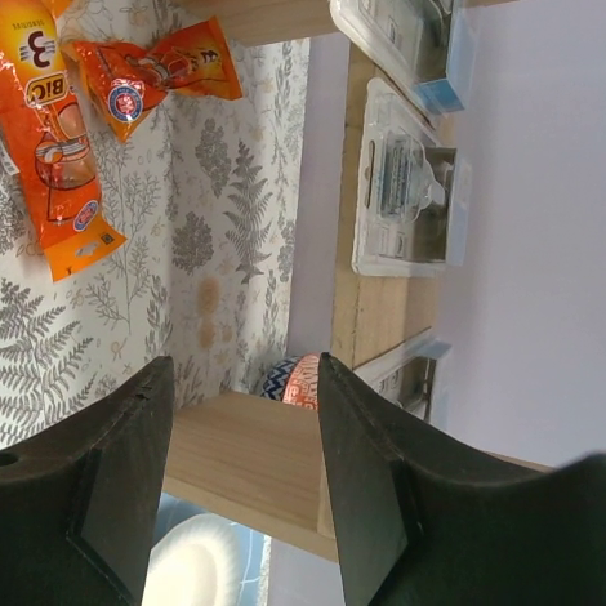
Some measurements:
If the plate at (x=194, y=570) were slid to the orange snack packet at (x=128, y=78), which way would it move in the image, down or up? -> up
Looking across the image horizontally, which side of the plate at (x=194, y=570) are the gripper fingers on? -> right
Are the gripper's fingertips right or left of the orange snack packet from this viewpoint? -> right
Does forward motion of 0.09 meters put the gripper's fingertips on the far side of the point level with the plate at (x=194, y=570)? -> yes
